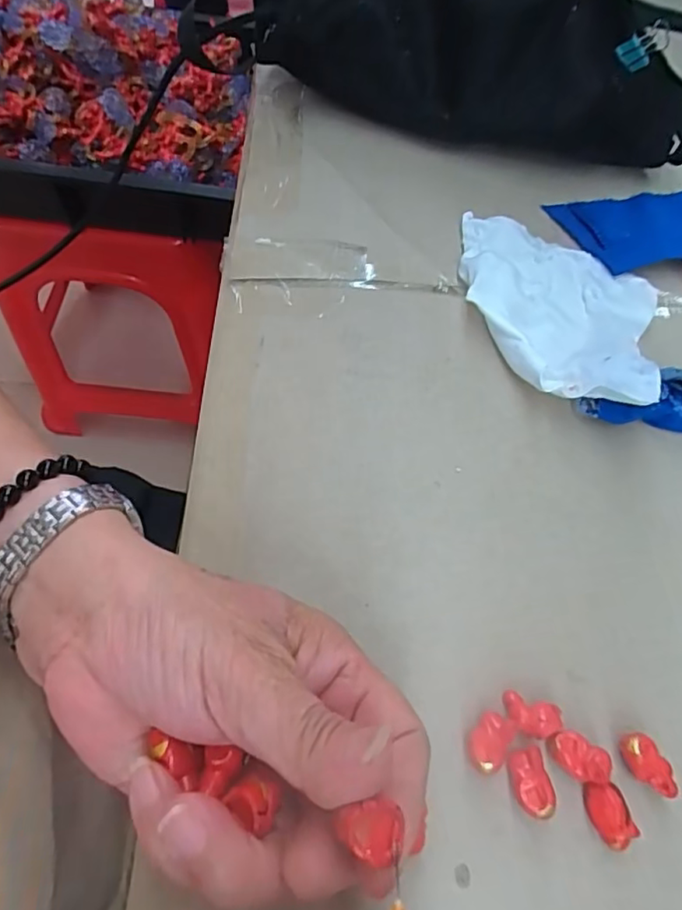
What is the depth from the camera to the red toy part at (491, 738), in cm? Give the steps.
Edges: (500, 713), (477, 770)
Actual size parallel to the image plane ≈ 2.3 cm
Apparent size = √((500 − 477)² + (770 − 713)²) = 61 px
Focal length ≈ 580 px
Distance from the camera = focal length × actual size ÷ apparent size = 580 × 2.3 ÷ 61 = 21.9 cm
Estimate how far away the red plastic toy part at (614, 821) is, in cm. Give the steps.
Edges: (593, 782), (624, 850)
Actual size parallel to the image plane ≈ 2.7 cm
Apparent size = √((624 − 593)² + (850 − 782)²) = 75 px
Distance from the camera = focal length × actual size ÷ apparent size = 580 × 2.7 ÷ 75 = 20.9 cm
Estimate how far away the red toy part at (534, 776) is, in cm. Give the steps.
Edges: (518, 747), (542, 819)
Actual size parallel to the image plane ≈ 2.8 cm
Apparent size = √((542 − 518)² + (819 − 747)²) = 76 px
Distance from the camera = focal length × actual size ÷ apparent size = 580 × 2.8 ÷ 76 = 21.4 cm
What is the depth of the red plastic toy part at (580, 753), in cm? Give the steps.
Edges: (549, 741), (611, 779)
Actual size parallel to the image plane ≈ 2.8 cm
Apparent size = √((611 − 549)² + (779 − 741)²) = 73 px
Distance from the camera = focal length × actual size ÷ apparent size = 580 × 2.8 ÷ 73 = 22.2 cm
